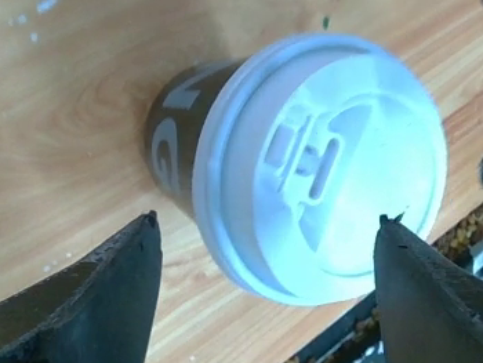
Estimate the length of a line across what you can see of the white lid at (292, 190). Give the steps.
True size ~ 8.4 cm
Edge pixels: (219, 264), (410, 73)
Size in the image = sqrt((410 - 219)**2 + (264 - 73)**2) = 270 px
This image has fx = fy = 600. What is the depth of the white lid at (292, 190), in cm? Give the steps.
Distance from the camera = focal length * true size / size in the image = 600 * 8.4 / 270 = 18.7 cm
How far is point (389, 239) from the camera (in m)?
0.13
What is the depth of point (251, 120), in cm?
16.3
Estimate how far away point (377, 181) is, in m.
0.19
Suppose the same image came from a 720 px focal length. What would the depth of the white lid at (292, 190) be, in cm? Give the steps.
Distance from the camera = focal length * true size / size in the image = 720 * 8.4 / 270 = 22.4 cm
